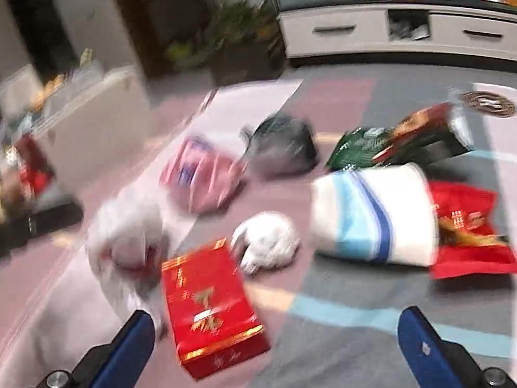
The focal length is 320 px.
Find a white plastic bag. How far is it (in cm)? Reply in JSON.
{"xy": [125, 235], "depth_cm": 22.1}
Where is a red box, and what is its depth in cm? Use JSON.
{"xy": [210, 305], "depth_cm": 20.1}
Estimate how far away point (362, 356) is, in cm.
17.7
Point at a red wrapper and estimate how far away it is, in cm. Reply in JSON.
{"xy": [470, 232], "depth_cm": 17.8}
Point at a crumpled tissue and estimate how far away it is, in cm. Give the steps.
Location: (268, 240)
Opposite edges: (254, 215), (276, 269)
Apparent span = sqrt((276 - 254)^2 + (269 - 215)^2) = 58 px
Physical span: about 4.3 cm
Distance = focal length * physical span / apparent span = 320 * 4.3 / 58 = 23.7 cm
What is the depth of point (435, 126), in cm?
22.2
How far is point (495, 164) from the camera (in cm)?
26.5
